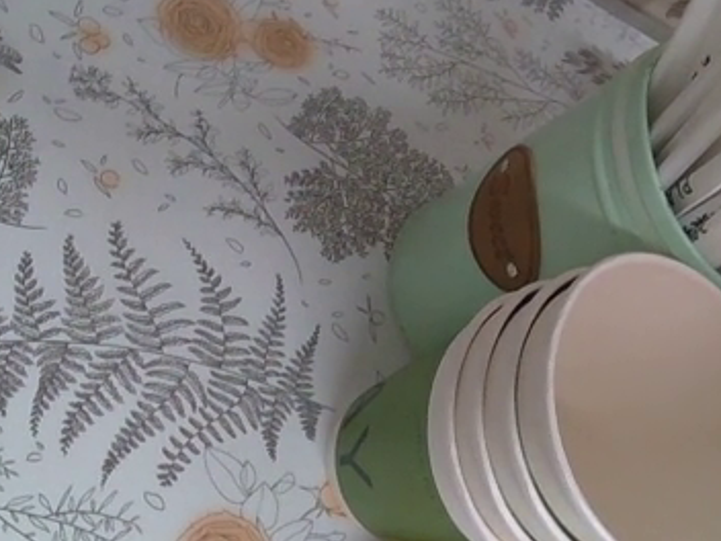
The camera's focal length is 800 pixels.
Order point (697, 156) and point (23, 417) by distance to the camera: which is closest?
point (697, 156)
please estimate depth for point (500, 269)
30.3 cm
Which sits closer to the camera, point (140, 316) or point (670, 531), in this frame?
point (670, 531)
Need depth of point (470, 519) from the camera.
23.3 cm
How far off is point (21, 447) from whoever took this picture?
27.9 cm
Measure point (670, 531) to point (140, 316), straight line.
20.3 cm
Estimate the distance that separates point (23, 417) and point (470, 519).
16.2 cm
